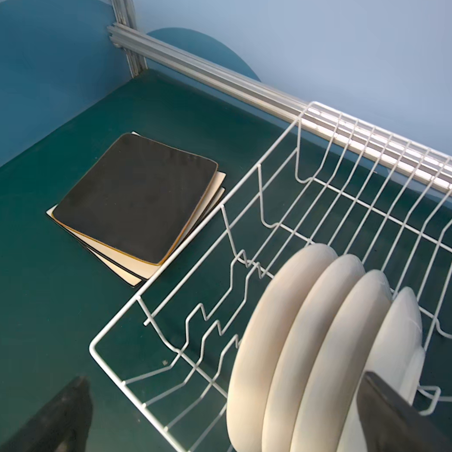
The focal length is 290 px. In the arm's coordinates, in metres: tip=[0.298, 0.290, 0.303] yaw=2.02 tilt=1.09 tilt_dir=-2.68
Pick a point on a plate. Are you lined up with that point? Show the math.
Plate: at (265, 332)
Going straight down, the gripper lands at: (221, 430)
Offset right in the image ≈ 0.033 m
Offset up in the image ≈ 0.048 m
Image right, in the arm's axes = (cos(yaw), sin(yaw)) = (cos(2.02), sin(2.02)) = (-0.434, 0.901)
Image up, in the arm's axes = (-sin(yaw), cos(yaw)) = (-0.901, -0.434)
Move = offset right × image right + offset up × image up = 0.033 × (-0.434, 0.901) + 0.048 × (-0.901, -0.434) = (-0.058, 0.009) m
Target = tip + move = (0.298, 0.290) + (-0.058, 0.009) = (0.240, 0.299) m
Length of the move = √((-0.058)² + 0.009²) = 0.059 m
Lined up (within 0.02 m)? 0.059 ≥ 0.02, so no
